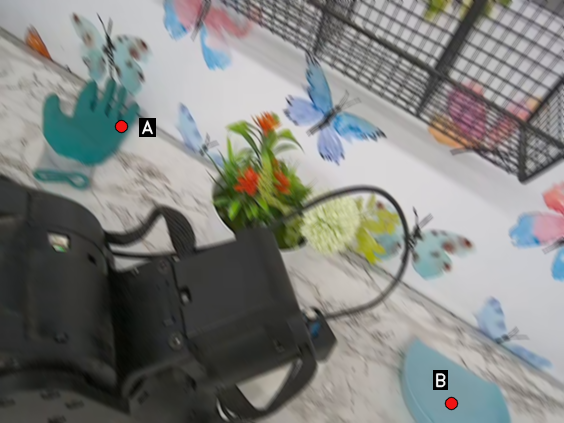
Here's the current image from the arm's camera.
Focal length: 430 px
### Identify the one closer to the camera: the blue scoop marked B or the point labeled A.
blue scoop marked B

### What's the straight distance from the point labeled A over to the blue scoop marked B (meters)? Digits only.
0.585

